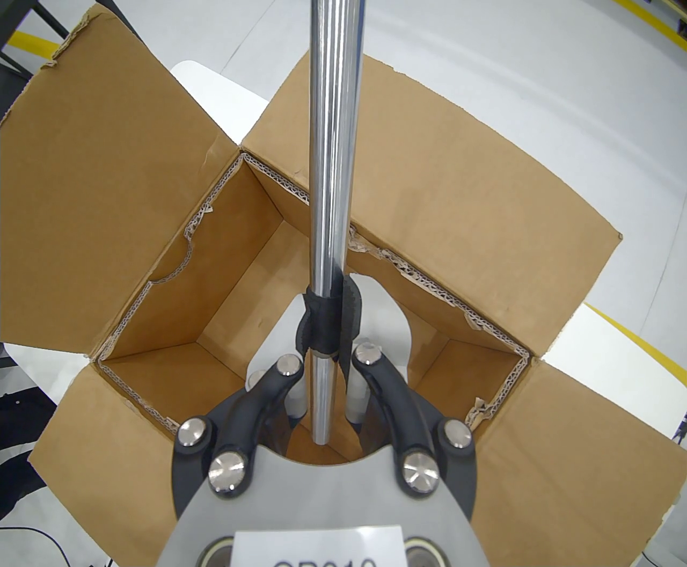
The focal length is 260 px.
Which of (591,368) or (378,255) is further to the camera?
(591,368)

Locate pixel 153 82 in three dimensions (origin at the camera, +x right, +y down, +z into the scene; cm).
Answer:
(-11.8, -13.1, 16.1)

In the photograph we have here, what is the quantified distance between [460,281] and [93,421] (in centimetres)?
32.0

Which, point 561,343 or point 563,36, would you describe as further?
point 563,36

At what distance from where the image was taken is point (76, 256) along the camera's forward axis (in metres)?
0.18

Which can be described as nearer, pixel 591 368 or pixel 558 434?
pixel 558 434

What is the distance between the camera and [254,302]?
0.36 m

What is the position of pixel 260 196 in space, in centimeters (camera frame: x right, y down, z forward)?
(-8.0, -9.1, 28.4)

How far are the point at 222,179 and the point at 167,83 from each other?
0.08 m

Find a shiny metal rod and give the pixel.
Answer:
(331, 162)

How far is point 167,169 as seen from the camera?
0.636 ft

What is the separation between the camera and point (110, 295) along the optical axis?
0.685 feet

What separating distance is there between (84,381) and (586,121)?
1.69 meters

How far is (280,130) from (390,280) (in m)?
0.17

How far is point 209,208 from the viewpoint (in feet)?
0.75

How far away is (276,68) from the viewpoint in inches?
41.45

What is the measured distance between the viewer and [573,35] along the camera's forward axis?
1.01 metres

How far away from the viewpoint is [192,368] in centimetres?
30.2
